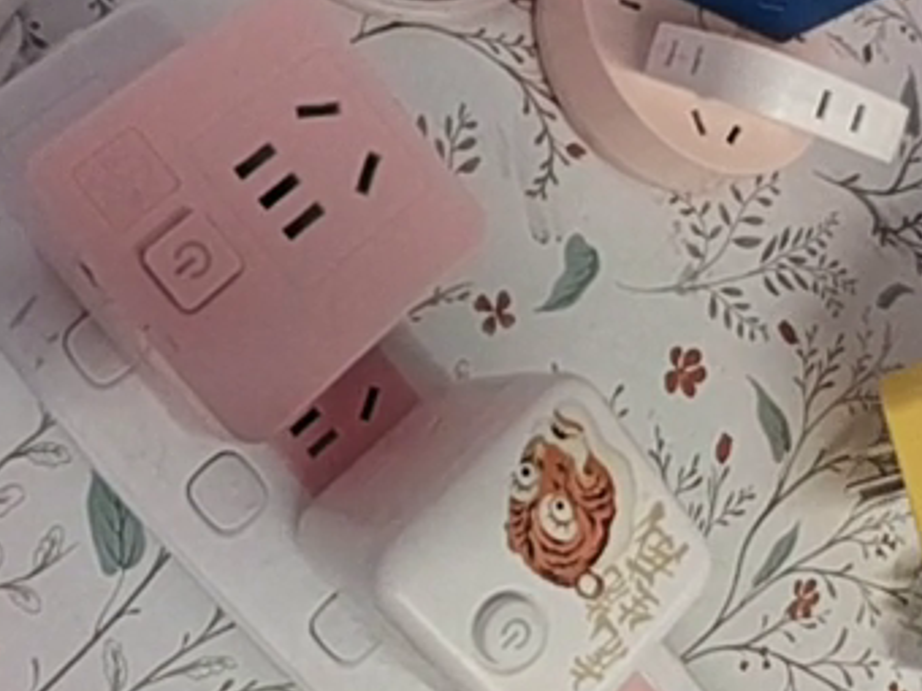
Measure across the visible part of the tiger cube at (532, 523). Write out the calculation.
True span: about 5.5 cm
Edge pixels: (419, 648), (622, 426)
Apparent span = sqrt((622 - 419)^2 + (648 - 426)^2) = 301 px
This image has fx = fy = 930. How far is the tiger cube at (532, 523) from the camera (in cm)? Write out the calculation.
Distance = focal length * true span / apparent span = 930 * 5.5 / 301 = 17.0 cm
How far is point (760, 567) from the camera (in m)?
0.299
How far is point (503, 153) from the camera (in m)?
0.266
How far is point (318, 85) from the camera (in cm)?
14.9
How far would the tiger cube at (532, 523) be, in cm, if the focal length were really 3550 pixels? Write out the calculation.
Distance = focal length * true span / apparent span = 3550 * 5.5 / 301 = 64.9 cm
